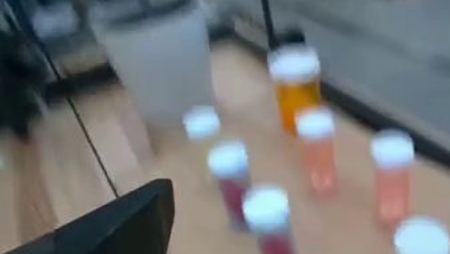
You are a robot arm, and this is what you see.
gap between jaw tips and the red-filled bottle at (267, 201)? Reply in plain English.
Roughly 14.7cm.

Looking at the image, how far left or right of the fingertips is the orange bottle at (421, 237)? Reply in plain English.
Just about 5.9cm to the right.

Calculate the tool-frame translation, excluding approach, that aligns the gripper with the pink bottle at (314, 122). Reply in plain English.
Go 1.3cm to the right and 5.4cm down.

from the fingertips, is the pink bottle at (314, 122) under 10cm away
No

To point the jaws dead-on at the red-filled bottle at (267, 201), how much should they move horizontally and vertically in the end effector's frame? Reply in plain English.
Go 1.9cm to the left and 7.5cm down.

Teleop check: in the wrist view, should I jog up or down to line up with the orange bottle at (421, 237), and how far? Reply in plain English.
Target offset 7.3cm down.

